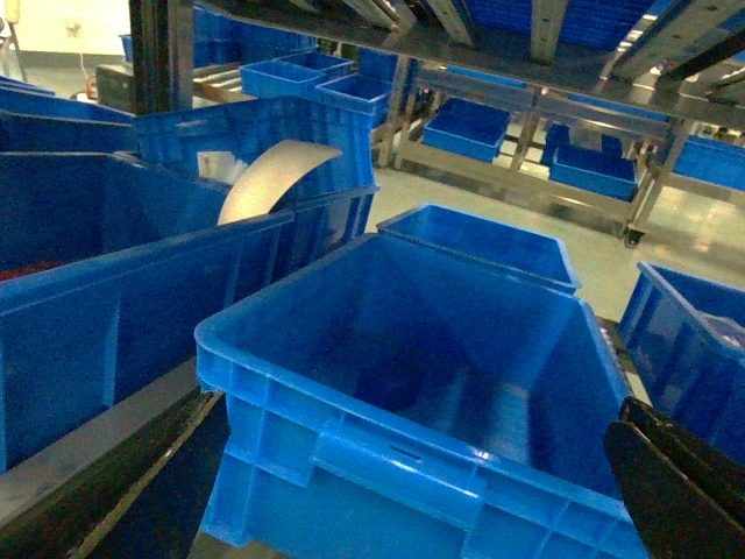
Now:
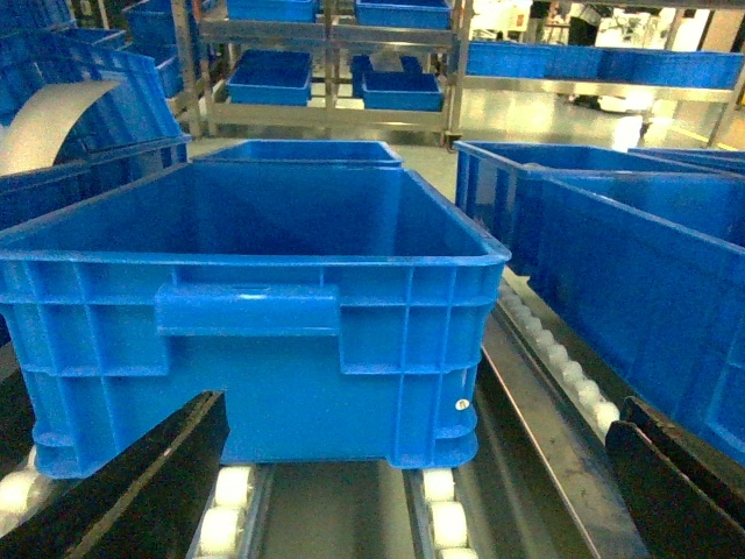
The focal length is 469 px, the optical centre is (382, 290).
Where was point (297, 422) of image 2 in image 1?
out of view
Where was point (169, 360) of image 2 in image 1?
[311, 479]
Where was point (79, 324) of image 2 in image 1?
[252, 420]
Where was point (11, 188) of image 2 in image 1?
[233, 233]
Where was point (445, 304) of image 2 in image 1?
[592, 544]
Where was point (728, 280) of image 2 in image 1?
out of view
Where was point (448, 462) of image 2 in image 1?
out of view
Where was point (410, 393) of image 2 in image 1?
out of view
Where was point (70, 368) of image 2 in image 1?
[232, 449]
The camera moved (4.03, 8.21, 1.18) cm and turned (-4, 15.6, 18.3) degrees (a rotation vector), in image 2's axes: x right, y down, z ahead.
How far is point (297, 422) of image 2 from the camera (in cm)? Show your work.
Same point in image 1: out of view, so can't triangulate
Depth ≈ 31.9 cm
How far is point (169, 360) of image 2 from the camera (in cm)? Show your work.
Same point in image 1: (311, 479)
Lens distortion: small
Corrected for the turn = (311, 479) rotated by (4, -15.6, -18.3) degrees = (240, 486)
Parallax in y = 486 - 360 = 126 px
Pixels from centre = 486 - 290 = 196 px
Depth = (focal length · move down - pixels from centre · move ahead) / parallax = (469 · 8.21 - 196 · 1.18) / 126 = (3850.49 - 231.28) / 126 = 3619.21 / 126 = 28.7 cm
